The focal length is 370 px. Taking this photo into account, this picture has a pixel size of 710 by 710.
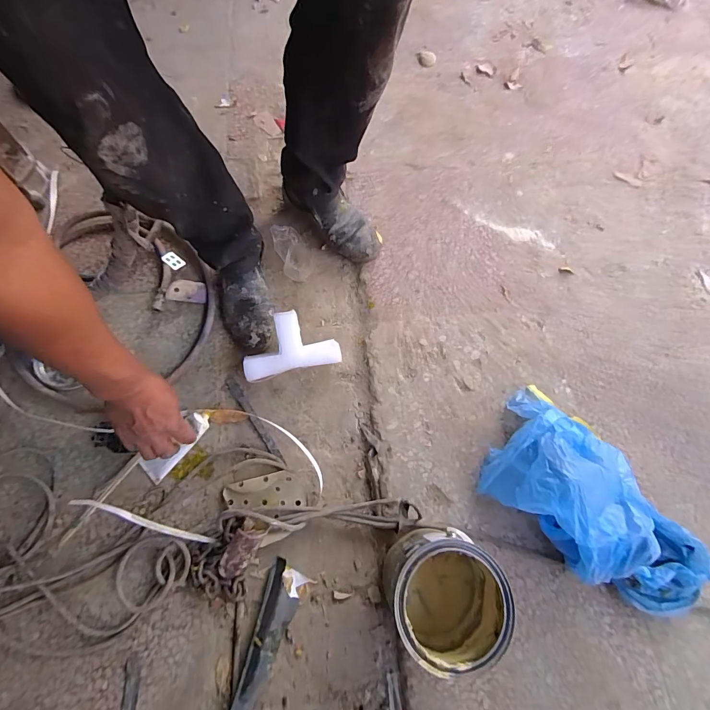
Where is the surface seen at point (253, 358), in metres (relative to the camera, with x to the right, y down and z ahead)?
(-0.185, 0.006, 0.664)

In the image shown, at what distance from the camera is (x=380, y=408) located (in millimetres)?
697

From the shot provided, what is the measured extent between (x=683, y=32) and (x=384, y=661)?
1.909 meters

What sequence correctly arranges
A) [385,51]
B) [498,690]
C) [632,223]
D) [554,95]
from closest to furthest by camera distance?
[385,51]
[498,690]
[632,223]
[554,95]

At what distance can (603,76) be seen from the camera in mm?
1069

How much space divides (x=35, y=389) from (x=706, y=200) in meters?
1.551

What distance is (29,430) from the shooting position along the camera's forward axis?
26.38 inches

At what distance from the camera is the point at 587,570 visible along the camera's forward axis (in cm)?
52.2

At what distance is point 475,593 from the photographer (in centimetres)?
57.6

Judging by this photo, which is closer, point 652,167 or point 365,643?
point 365,643

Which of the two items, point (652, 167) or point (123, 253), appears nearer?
point (123, 253)

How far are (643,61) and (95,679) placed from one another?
6.341 ft

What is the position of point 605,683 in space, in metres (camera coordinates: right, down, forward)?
(0.383, 0.502, 0.557)

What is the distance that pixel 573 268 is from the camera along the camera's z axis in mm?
807

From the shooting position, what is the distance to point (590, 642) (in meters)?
0.575

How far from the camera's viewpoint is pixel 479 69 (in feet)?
3.415

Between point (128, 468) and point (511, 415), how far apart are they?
27.82 inches

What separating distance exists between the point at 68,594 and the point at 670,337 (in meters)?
1.214

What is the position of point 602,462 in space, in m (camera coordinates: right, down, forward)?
(0.378, 0.164, 0.558)

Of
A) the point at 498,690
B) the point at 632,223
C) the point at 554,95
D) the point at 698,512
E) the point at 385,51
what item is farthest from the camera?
the point at 554,95

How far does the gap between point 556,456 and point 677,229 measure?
2.355 ft

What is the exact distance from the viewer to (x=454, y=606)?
56.8 cm
